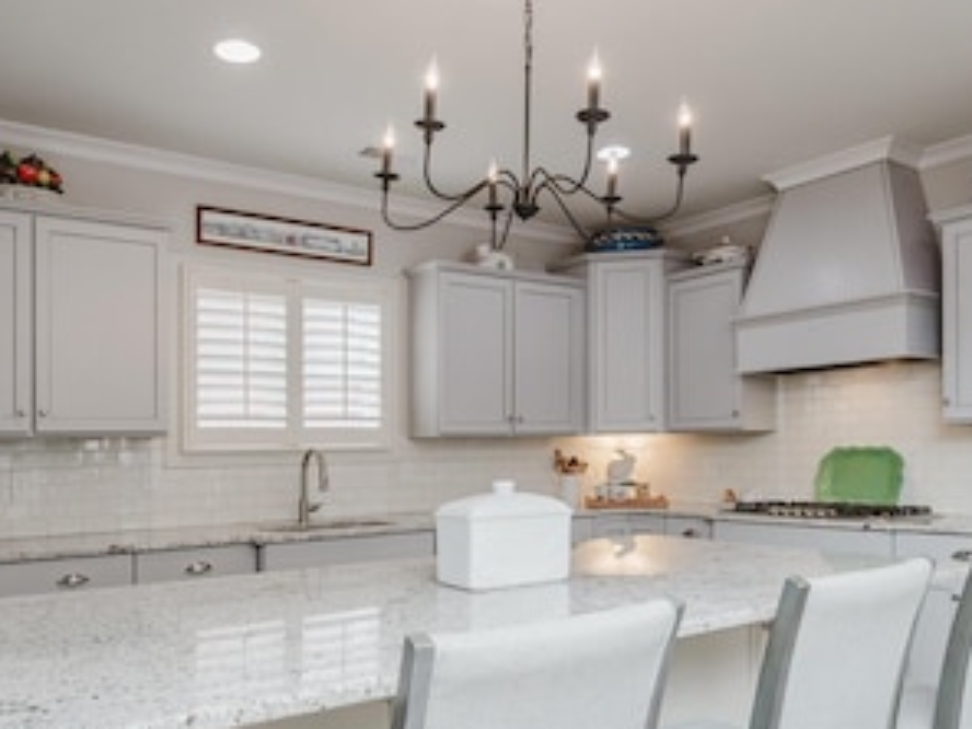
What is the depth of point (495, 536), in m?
2.062
